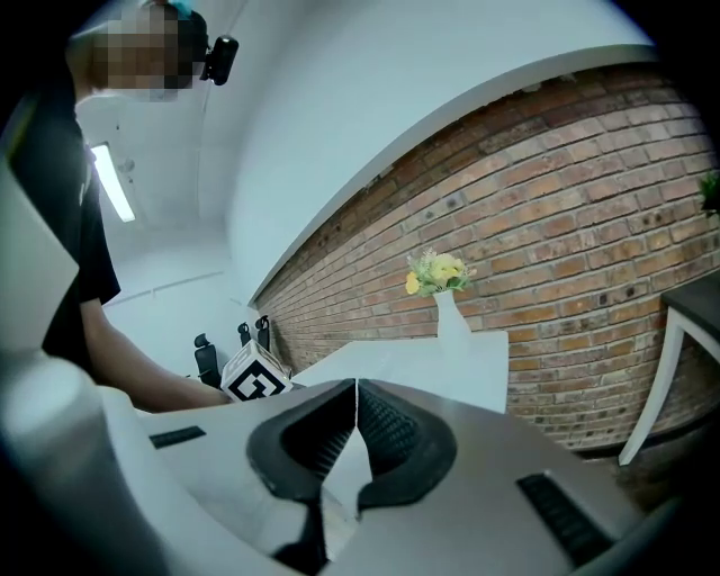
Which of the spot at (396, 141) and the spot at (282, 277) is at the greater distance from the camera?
The spot at (282, 277)
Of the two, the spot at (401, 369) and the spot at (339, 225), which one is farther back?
The spot at (339, 225)
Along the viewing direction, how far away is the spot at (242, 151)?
About 122.8 cm
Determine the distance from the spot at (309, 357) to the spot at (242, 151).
About 219.1 cm
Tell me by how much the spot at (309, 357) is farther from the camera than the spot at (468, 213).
About 107.2 cm
